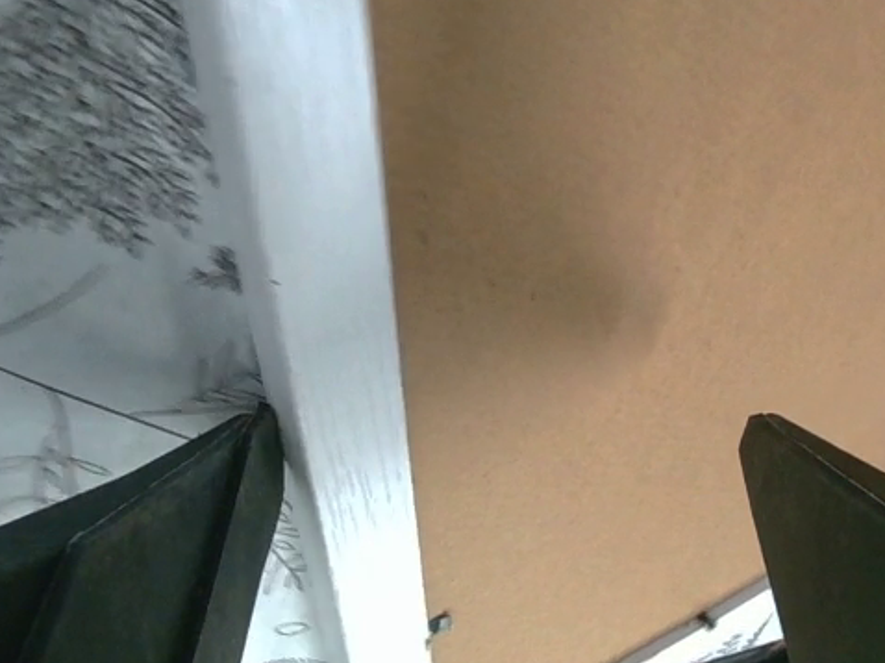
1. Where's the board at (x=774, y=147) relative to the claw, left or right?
right
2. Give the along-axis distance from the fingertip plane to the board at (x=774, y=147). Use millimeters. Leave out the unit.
56
